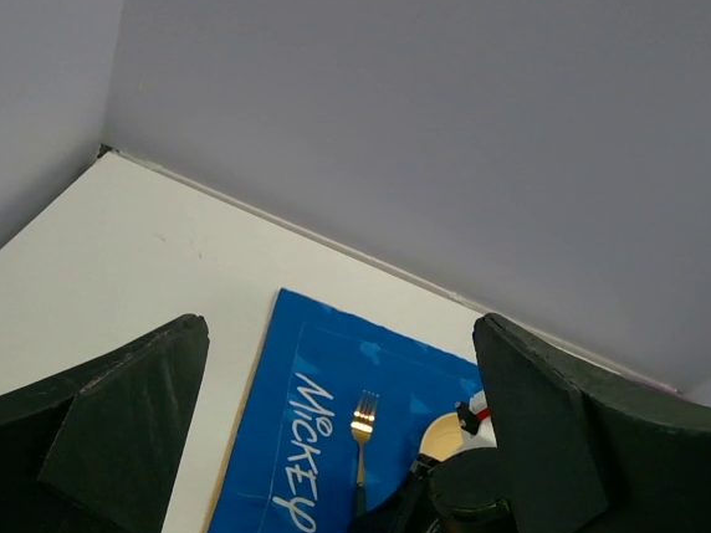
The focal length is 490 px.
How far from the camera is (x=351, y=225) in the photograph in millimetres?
789

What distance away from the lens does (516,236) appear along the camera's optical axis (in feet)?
2.57

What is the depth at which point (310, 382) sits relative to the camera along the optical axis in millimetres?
559

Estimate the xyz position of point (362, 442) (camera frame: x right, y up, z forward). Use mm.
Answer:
(8, -192, 526)

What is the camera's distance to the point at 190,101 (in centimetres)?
68.3

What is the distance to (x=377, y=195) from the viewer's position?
0.76 metres

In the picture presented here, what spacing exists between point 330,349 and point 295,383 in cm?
7.7

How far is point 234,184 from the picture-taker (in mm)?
758

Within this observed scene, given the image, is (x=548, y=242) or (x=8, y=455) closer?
(x=8, y=455)

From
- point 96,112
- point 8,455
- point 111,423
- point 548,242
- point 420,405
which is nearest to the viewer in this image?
point 8,455

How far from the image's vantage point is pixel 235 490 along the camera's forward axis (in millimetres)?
431

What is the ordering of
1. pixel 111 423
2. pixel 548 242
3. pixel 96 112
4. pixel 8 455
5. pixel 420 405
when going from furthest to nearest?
pixel 548 242 → pixel 96 112 → pixel 420 405 → pixel 111 423 → pixel 8 455

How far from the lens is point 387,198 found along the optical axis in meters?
0.76

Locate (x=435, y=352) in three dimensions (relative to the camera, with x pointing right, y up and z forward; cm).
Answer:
(11.6, -12.3, 69.9)

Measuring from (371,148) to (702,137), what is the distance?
1.524 feet

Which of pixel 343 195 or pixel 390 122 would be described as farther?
pixel 343 195

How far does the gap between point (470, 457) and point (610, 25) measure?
564 millimetres

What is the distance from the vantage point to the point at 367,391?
1.921 ft

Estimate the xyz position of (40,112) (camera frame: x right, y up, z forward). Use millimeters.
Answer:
(-343, 168, 529)

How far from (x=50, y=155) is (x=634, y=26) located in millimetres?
734

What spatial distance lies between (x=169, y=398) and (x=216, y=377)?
41.1 centimetres

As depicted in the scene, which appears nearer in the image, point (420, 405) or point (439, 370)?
point (420, 405)
